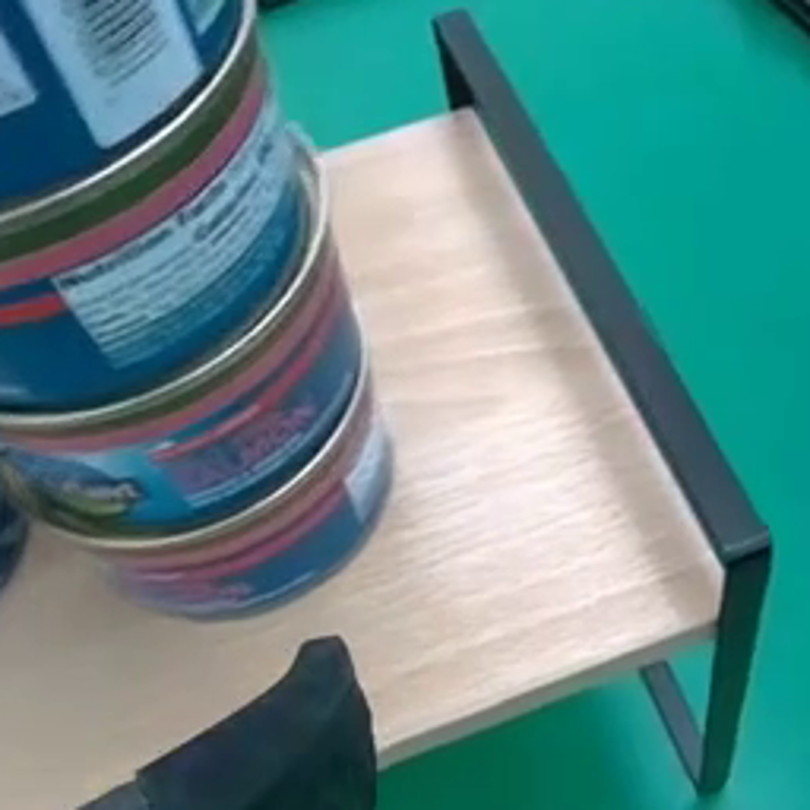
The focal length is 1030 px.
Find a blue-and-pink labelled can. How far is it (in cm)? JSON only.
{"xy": [229, 571], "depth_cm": 22.7}
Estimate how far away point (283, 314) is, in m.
0.182
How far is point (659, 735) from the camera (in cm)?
38.1
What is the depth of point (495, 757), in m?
0.381
